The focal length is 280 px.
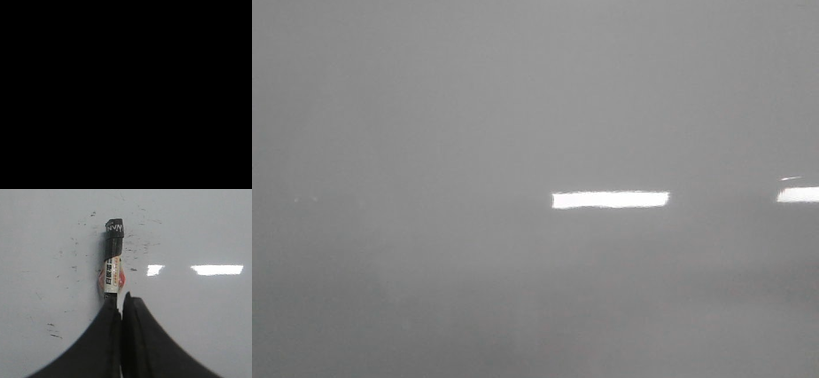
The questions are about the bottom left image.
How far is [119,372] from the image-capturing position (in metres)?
0.073

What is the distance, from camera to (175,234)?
0.334 m

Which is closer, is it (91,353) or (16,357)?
(91,353)

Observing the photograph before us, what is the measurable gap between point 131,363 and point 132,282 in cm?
25.0

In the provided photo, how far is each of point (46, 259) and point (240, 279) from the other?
226 mm

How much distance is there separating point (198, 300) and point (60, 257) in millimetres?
168

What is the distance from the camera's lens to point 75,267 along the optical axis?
1.092ft

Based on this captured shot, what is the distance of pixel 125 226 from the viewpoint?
334 mm

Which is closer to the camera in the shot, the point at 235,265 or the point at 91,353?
the point at 91,353

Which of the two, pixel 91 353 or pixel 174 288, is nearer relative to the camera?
pixel 91 353

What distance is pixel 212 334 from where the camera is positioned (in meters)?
0.334

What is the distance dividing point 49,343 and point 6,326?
53 mm

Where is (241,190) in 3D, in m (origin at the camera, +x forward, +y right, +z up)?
(0.332, 0.137, 0.110)

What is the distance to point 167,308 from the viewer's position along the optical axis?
0.335 meters

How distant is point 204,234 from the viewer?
1.094 ft

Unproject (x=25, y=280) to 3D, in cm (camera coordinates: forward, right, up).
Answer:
(33.3, -11.6, 0.4)

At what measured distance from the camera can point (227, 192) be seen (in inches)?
13.08

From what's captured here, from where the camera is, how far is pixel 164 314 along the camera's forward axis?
13.20 inches

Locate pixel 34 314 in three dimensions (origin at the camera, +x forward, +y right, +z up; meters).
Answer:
(0.333, -0.104, -0.035)

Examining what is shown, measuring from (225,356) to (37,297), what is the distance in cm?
22.4
